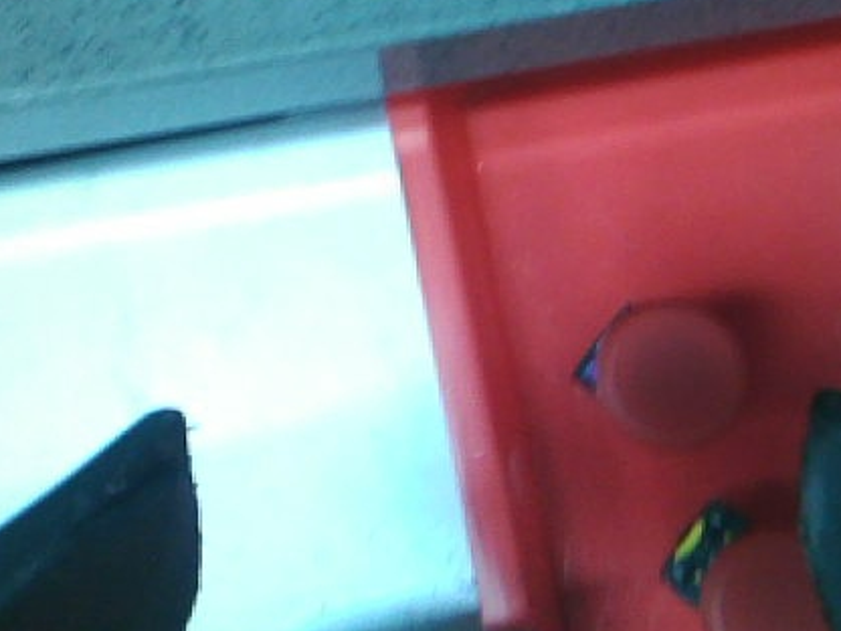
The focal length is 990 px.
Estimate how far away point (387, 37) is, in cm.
24.5
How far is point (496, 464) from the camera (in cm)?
28.0
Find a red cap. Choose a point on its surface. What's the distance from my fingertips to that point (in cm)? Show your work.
Where the fingertips would meet: at (518, 478), depth ≈ 11.7 cm
Red cap: at (672, 369), depth ≈ 24.4 cm
Ahead = object depth - fingertip depth = 24.4 - 11.7 = 12.7 cm
Right of the fingertips ≈ 4.1 cm
Down from the fingertips ≈ 0.8 cm
Straight-line distance = sqrt(ahead^2 + right^2 + down^2) = sqrt(12.7^2 + 4.1^2 + 0.8^2) = 13.4 cm
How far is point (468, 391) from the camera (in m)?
0.287
